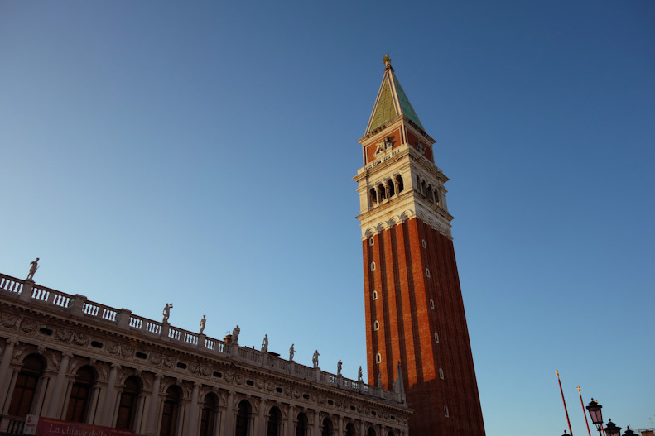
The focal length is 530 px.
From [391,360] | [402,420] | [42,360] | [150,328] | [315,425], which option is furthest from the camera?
[391,360]

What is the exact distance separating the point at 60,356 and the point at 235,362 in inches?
412

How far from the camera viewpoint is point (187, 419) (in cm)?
2992

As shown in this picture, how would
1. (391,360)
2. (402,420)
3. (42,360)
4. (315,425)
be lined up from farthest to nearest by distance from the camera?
1. (391,360)
2. (402,420)
3. (315,425)
4. (42,360)

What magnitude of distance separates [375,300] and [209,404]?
3149 cm

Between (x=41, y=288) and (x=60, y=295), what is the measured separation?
3.29 ft

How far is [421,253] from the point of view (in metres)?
59.0

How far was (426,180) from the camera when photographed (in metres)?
66.7

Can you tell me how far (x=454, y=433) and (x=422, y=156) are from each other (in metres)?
32.9

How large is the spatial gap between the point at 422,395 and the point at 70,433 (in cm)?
3447

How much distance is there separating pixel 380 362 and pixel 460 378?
848 cm

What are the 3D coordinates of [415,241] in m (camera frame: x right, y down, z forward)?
(9.83, 2.68, 59.39)

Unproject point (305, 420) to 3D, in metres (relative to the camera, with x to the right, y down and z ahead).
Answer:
(-1.50, 14.20, 37.13)

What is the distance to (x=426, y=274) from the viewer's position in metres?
58.0

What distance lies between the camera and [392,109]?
72354 millimetres

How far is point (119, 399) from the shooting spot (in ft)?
90.3

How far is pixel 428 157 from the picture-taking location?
2809 inches

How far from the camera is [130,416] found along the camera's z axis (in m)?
28.1

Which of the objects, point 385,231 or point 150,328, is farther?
point 385,231

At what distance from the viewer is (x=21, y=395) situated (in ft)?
80.5

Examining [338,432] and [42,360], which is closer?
[42,360]

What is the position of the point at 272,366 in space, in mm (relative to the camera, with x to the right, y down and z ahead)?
(-3715, 10153, 36133)

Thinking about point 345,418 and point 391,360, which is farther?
point 391,360
